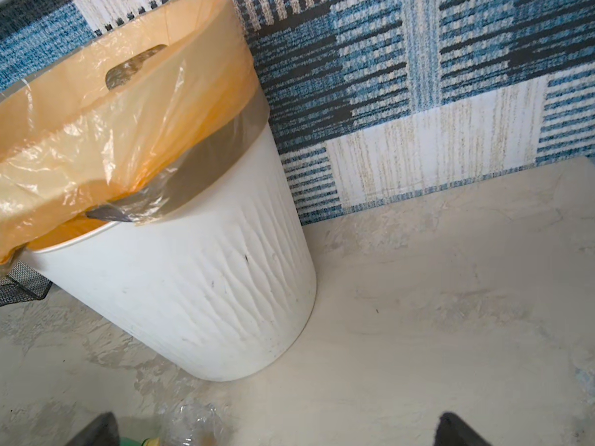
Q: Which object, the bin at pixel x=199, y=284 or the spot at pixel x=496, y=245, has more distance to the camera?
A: The spot at pixel x=496, y=245.
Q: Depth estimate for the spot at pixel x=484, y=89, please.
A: 41.0 centimetres.
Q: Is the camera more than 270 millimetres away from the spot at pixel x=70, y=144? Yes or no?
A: No.
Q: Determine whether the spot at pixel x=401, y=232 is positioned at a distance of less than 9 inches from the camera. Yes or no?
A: No.
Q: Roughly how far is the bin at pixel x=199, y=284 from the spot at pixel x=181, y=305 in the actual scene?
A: 2.6 centimetres.
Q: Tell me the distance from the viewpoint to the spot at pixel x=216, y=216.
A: 23.9 centimetres.
